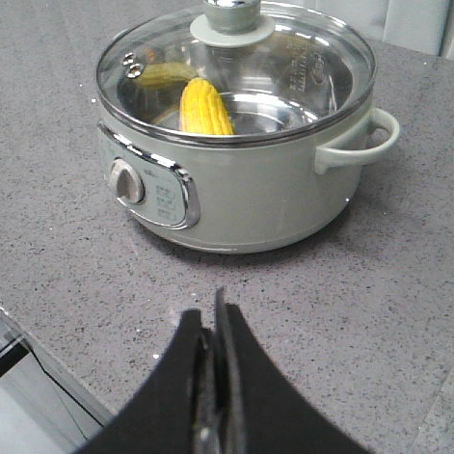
If you removed whichever of the corn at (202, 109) or the round knob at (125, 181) is further left in the image, which would remain?
The corn.
If you rotated this photo by 180 degrees, would the round knob be the lower of the two, compared with the corn?
No.
If pixels are streamed from the bottom row upward, does the corn arrive before the round knob?
No.
If crop_x is updated from the round knob's center x to the corn's center x, does the crop move toward the left or right?
Right.
